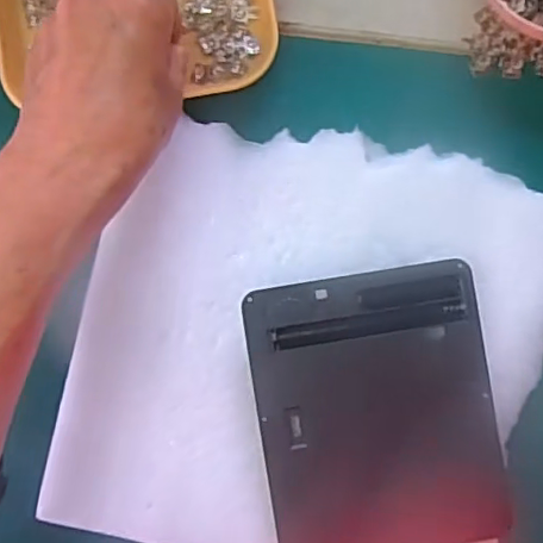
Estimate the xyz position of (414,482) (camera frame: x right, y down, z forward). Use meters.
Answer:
(0.070, 0.102, 0.332)

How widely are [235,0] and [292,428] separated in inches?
8.92

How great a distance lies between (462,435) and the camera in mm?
329

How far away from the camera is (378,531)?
0.333 m

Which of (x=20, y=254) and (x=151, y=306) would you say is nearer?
(x=20, y=254)

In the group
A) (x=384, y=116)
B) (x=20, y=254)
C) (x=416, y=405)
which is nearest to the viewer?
(x=20, y=254)

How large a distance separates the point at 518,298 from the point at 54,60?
0.245m

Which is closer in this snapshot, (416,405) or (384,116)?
(416,405)

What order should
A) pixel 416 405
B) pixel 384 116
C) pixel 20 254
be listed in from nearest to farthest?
pixel 20 254 → pixel 416 405 → pixel 384 116

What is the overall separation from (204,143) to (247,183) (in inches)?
1.21

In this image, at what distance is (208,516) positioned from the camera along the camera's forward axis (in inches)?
13.39

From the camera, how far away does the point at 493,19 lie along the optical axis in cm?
35.1

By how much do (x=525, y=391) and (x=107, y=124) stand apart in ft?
0.774

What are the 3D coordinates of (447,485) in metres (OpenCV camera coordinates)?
(0.086, 0.103, 0.331)

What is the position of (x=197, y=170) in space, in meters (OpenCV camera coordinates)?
(-0.038, -0.052, 0.348)

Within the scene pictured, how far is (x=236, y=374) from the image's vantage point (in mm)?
344

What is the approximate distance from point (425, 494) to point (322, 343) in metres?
0.089

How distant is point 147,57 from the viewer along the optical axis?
0.278m

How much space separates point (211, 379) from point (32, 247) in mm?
120

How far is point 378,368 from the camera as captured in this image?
0.331m

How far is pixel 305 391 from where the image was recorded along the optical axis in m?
0.330

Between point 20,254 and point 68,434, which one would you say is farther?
point 68,434

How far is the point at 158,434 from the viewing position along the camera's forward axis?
0.339 m
